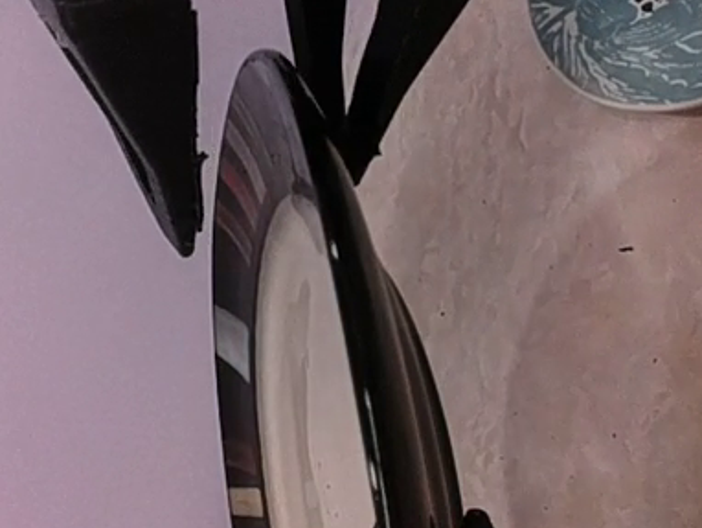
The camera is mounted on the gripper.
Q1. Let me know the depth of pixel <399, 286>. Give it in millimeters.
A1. 430 millimeters

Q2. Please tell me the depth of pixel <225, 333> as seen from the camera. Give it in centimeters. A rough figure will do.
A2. 25 centimeters

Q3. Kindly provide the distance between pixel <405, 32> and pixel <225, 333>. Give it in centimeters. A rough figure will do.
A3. 16 centimeters

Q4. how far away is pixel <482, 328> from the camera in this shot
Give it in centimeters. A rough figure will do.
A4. 35 centimeters

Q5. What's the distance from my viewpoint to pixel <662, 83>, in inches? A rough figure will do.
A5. 9 inches

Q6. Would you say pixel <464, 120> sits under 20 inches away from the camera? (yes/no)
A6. yes

